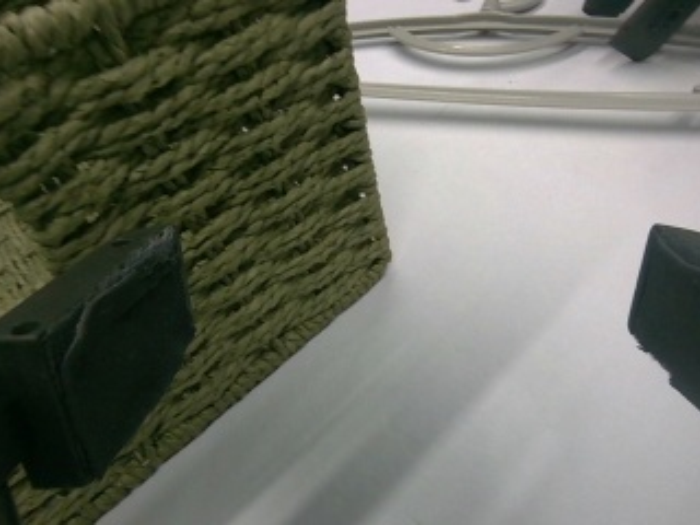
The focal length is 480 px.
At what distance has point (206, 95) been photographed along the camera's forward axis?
106mm

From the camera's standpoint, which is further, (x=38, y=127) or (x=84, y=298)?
(x=38, y=127)

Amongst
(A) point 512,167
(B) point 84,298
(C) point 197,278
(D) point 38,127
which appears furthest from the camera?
(A) point 512,167

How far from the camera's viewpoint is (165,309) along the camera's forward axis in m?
0.081

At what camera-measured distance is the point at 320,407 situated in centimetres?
15.4

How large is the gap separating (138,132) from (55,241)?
28 millimetres

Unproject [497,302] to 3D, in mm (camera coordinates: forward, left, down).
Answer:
(168, -53, 15)

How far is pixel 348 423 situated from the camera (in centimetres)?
14.9

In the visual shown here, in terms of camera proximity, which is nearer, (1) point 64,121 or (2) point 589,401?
(1) point 64,121

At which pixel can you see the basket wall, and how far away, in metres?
[197,152], 0.112 metres

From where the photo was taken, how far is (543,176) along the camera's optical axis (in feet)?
0.688

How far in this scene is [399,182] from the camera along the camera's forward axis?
0.225m

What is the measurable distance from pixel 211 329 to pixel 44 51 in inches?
3.22

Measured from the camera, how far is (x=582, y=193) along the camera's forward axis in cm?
19.7

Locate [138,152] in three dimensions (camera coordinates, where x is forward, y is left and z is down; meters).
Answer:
(0.103, 0.045, -0.023)

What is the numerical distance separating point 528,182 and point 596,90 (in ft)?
0.287

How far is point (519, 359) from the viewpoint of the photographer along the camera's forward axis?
152 millimetres

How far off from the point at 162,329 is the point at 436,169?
0.173 meters
